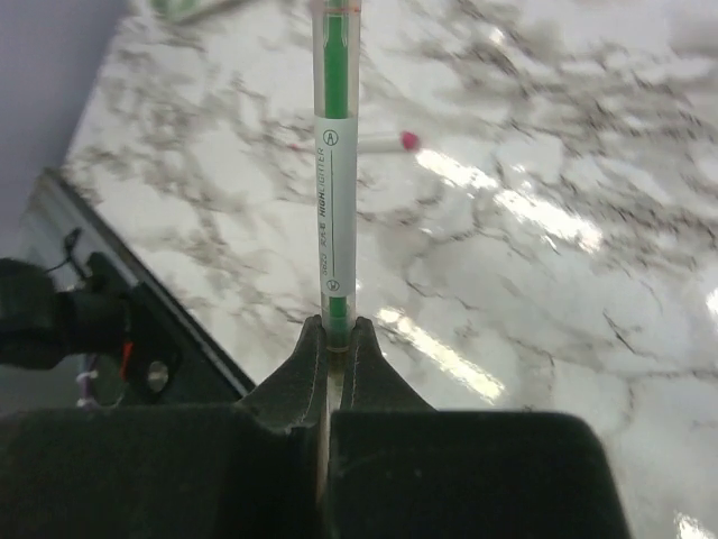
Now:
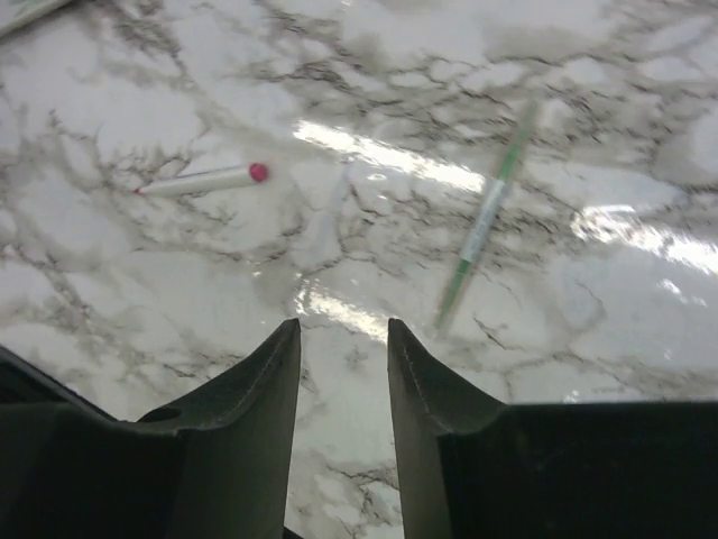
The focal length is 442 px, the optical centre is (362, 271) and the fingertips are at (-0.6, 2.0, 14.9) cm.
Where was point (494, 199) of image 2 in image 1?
[651, 194]
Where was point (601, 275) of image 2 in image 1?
out of view
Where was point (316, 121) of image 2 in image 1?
[475, 99]
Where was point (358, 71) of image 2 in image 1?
[528, 55]
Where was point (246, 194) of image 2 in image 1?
[392, 160]
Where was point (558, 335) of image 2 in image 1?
[701, 349]
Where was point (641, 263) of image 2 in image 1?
out of view
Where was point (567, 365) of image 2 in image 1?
[707, 384]
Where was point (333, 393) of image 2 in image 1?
[434, 364]
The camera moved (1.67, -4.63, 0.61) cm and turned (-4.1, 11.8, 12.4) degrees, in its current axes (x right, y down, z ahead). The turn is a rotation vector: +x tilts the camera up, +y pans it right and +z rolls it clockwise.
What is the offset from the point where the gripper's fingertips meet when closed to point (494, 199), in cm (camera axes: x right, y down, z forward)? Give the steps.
Match in image 1: (651, 194)
Lens distortion: small
Without the rotation = (651, 194) rotated by (4.1, -11.8, -12.4) degrees = (516, 124)
Shift in y = 124 − 199 = -75 px
Pixels from centre = 124 − 271 = -147 px
Depth = (focal length × move down − pixels from centre × move ahead) ÷ shift = (442 × (-4.63) − (-147) × 0.61) ÷ (-75) = (-2046.46 − (-89.67)) ÷ (-75) = -1956.79 ÷ (-75) = 26.1 cm
Right of the camera = (x − centre x) × depth ÷ focal length = (494 − 362) × 26.1 ÷ 442 = 7.8 cm
Down from the camera = (y − centre y) × depth ÷ focal length = (199 − 271) × 26.1 ÷ 442 = -4.3 cm
Offset = (right, down, depth) − fingertips = (7.8, -4.3, 26.1) − (-0.6, 2.0, 14.9) = (8.4, -6.3, 11.2) cm
Would the fingertips close on that exact spot? no
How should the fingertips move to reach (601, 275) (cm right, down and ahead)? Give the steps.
Match in image 1: out of view, so can't triangulate
Depth ≈ 23.9 cm
Right of the camera ≈ 13.1 cm
Down from the camera ≈ 0.2 cm
Offset = (right, down, depth) − fingertips = (13.1, 0.2, 23.9) − (-0.6, 2.0, 14.9) = (13.7, -1.8, 9.0) cm
Would the fingertips close on that exact spot? no
